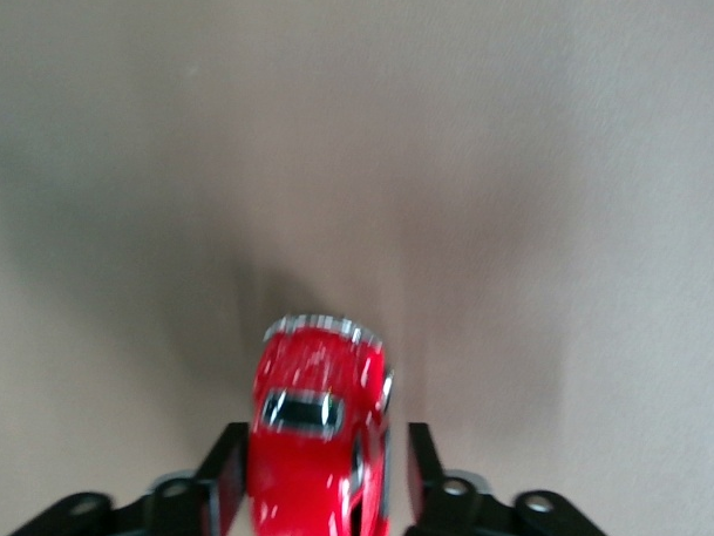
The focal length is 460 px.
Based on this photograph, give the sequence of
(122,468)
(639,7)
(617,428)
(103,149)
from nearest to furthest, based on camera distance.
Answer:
(639,7)
(617,428)
(103,149)
(122,468)

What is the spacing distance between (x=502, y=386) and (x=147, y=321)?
0.136m

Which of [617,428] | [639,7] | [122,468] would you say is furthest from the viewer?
[122,468]

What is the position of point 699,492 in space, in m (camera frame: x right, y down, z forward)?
(0.108, 0.071, 0.142)

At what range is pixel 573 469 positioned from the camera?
15.0cm

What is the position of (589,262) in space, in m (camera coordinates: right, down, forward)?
(0.069, -0.002, 0.135)

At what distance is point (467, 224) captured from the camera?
0.142 meters

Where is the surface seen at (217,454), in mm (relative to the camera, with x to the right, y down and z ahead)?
(-42, 56, 134)

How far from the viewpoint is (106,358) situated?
0.190 meters

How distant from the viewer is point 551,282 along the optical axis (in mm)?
139

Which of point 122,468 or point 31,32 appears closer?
point 31,32

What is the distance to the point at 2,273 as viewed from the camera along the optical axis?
19.3 centimetres

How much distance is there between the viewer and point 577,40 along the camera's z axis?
124 millimetres

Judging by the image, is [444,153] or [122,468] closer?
[444,153]

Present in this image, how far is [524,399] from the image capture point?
0.490 feet

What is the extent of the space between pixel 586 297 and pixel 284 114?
0.111m

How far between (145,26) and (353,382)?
0.137 meters

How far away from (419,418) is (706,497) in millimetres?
92

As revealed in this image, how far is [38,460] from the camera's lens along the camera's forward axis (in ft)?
0.704

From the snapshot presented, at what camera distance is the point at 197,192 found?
16.2 centimetres

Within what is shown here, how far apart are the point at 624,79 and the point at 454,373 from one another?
0.100m

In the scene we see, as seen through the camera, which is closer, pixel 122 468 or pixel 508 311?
pixel 508 311

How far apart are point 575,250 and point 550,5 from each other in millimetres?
68
